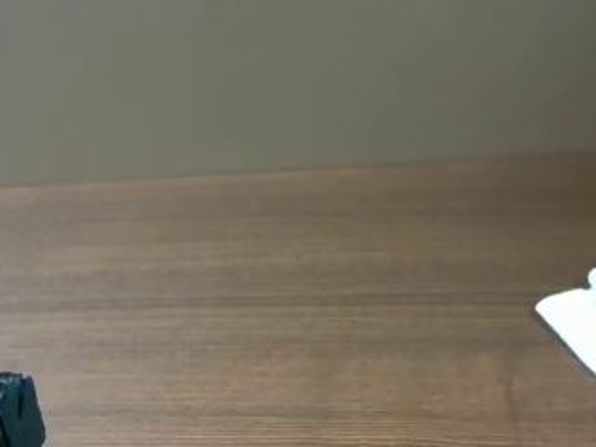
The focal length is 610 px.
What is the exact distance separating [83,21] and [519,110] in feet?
1.401

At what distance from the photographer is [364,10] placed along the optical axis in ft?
1.787

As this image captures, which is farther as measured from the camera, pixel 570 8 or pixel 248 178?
pixel 248 178

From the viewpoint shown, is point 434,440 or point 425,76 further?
point 425,76

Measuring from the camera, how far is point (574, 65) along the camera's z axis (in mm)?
554

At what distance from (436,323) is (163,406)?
17.7 cm

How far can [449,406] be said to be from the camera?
34.0 cm

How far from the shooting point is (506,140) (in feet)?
1.972

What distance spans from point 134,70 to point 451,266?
358mm

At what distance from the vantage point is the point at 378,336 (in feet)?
1.299

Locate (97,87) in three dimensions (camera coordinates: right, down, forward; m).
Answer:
(-0.199, -0.136, 0.609)

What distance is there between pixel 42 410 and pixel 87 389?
27 mm

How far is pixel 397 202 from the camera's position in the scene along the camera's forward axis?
551 mm

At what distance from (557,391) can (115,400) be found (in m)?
0.254

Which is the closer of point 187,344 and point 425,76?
point 187,344

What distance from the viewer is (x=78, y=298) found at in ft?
1.550

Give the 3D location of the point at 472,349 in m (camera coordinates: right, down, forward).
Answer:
(0.107, 0.077, 0.376)

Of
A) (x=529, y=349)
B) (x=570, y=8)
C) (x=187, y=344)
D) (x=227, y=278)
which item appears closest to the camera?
(x=529, y=349)

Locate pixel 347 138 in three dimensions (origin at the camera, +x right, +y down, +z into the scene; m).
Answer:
(0.051, -0.086, 0.615)

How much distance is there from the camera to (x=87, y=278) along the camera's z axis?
1.633 feet

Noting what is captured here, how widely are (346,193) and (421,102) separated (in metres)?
0.117

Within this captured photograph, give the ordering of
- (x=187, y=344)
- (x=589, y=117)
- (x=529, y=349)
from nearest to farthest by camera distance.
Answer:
1. (x=529, y=349)
2. (x=187, y=344)
3. (x=589, y=117)

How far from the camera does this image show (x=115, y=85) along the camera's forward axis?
0.606 m
